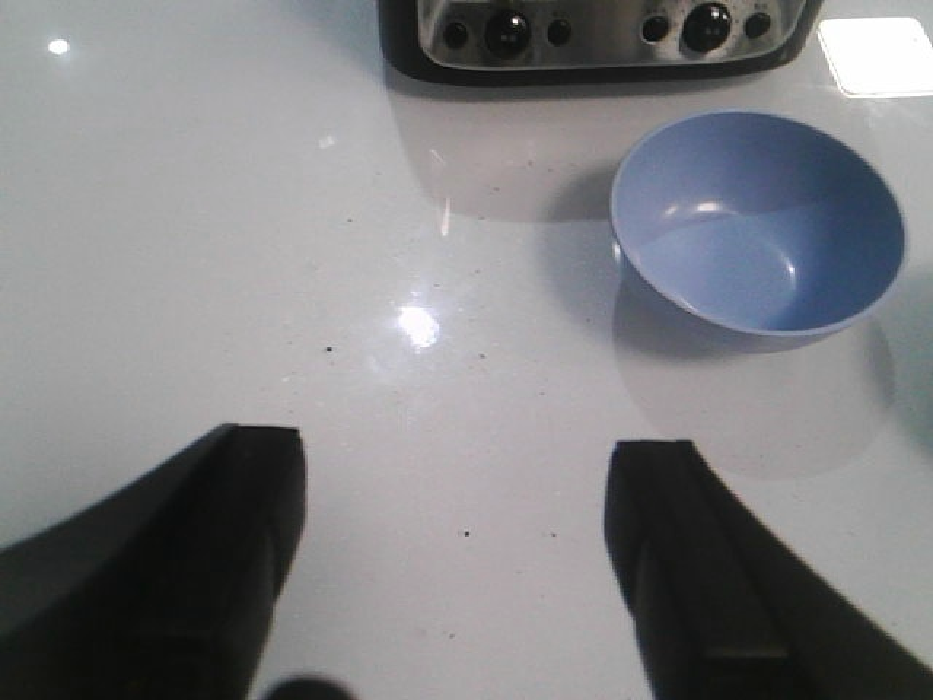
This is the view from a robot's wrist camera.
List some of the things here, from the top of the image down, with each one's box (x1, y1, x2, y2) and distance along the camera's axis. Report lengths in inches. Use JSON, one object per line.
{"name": "silver toaster", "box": [379, 0, 822, 85], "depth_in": 16.6}
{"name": "blue bowl", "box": [611, 112, 905, 351], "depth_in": 15.4}

